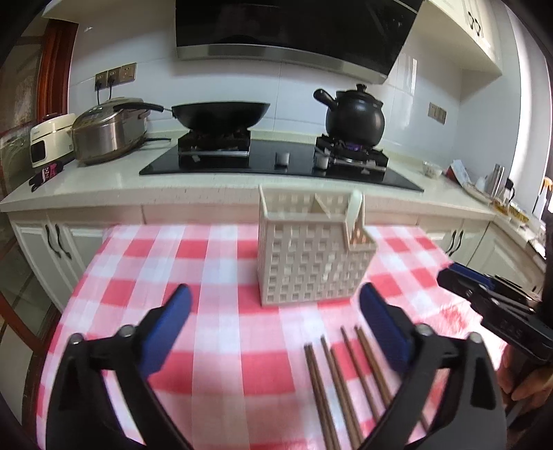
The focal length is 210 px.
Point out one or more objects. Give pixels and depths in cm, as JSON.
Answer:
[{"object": "chopsticks", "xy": [341, 382], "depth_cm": 18.9}, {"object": "basket", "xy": [311, 256], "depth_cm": 23.7}]

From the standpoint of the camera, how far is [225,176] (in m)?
0.434

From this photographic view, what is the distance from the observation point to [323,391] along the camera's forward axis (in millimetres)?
180

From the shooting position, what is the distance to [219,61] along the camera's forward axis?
0.686m

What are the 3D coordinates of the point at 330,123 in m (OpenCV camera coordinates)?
(0.181, -0.346, 0.632)

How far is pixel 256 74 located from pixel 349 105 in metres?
0.455

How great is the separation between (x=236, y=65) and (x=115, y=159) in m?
0.617

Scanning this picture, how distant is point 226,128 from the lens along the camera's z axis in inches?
21.55

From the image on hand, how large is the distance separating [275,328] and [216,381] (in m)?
0.104

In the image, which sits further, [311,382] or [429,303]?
[429,303]

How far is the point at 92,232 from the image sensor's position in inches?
16.47

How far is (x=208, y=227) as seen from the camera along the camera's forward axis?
0.435 meters

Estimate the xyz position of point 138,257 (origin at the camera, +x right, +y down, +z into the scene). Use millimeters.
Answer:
(-253, 55, 331)

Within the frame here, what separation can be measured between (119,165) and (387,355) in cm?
70.3

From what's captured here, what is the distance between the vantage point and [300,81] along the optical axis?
0.786 meters

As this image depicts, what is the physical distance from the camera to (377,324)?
0.088 m

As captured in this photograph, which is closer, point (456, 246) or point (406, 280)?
point (406, 280)

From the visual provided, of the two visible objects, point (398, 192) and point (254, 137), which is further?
point (254, 137)
